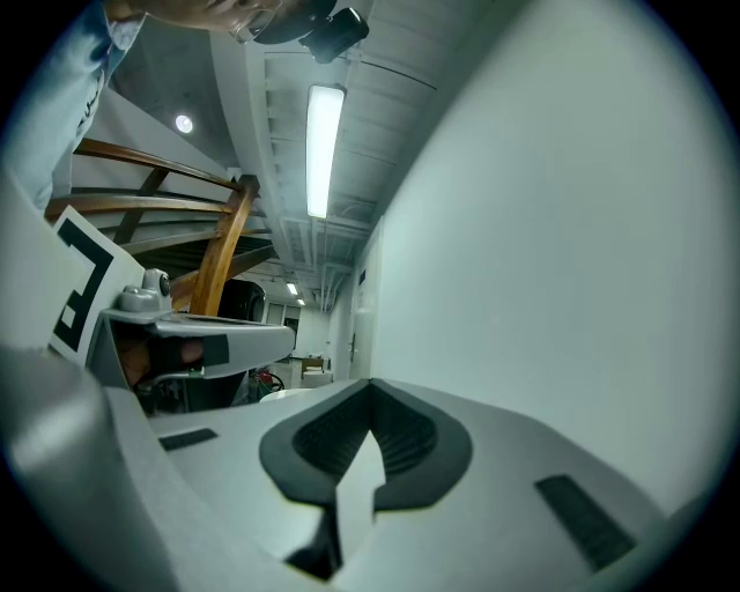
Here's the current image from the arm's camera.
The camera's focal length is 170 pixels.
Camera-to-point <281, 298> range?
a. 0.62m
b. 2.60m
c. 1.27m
b
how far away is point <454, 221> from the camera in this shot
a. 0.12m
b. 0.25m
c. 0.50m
c
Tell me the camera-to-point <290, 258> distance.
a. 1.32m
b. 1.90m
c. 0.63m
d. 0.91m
b
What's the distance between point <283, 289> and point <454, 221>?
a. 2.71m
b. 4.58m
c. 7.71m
a
